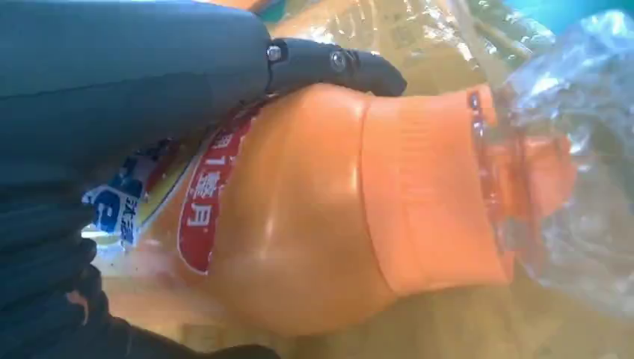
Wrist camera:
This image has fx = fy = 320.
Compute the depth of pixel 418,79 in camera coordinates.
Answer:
19.9 cm
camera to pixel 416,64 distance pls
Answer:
20.9 cm
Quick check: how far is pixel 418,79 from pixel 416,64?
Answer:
1.6 cm
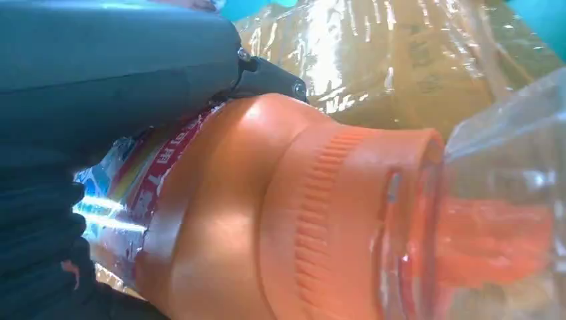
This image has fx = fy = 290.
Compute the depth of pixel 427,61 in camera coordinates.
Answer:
20.7 cm
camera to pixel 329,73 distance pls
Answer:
25.3 cm
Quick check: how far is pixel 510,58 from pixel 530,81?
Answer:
2.6 cm
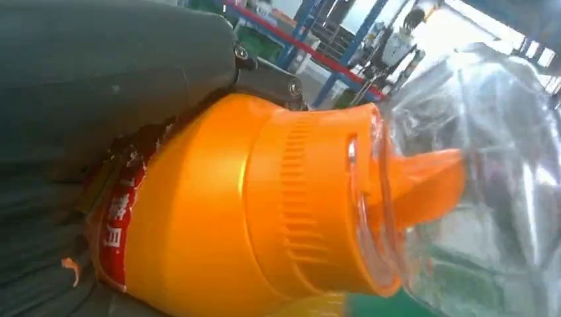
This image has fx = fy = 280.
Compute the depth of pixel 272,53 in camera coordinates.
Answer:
295.9 cm
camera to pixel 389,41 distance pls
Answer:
363.6 cm
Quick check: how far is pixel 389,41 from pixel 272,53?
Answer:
168.0 cm
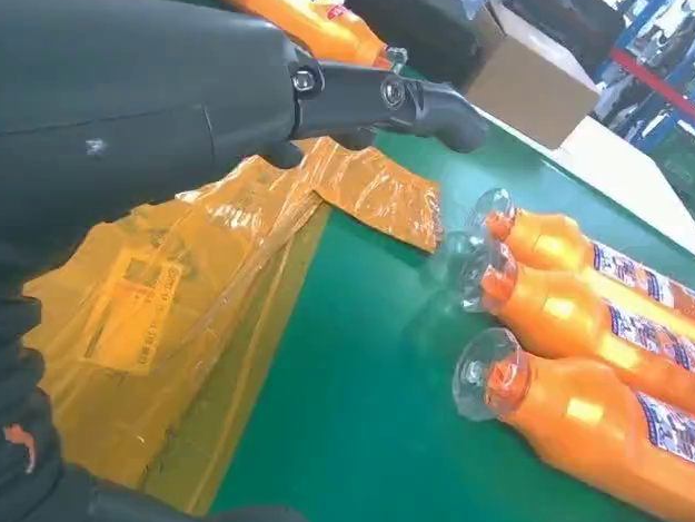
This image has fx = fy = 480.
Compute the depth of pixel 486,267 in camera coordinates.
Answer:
38.0 cm
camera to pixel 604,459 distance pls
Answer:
27.8 cm
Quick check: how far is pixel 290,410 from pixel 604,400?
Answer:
19.2 cm
